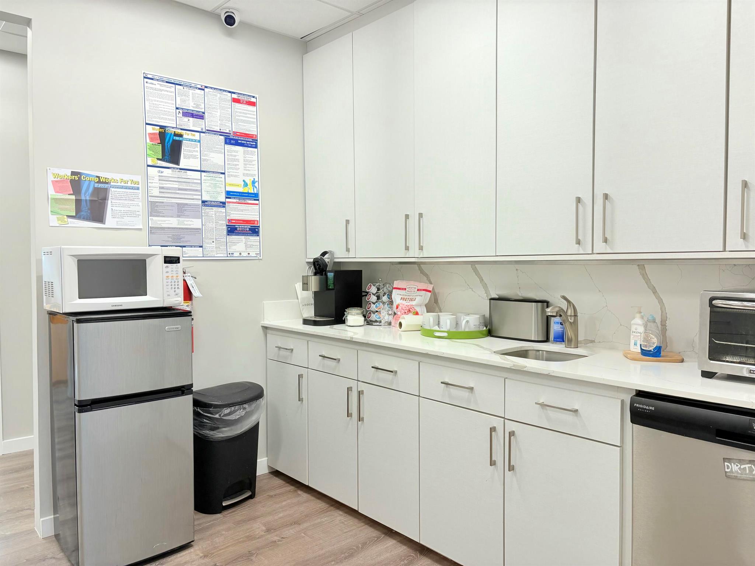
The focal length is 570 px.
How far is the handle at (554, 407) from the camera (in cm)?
195.7
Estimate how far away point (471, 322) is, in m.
2.742
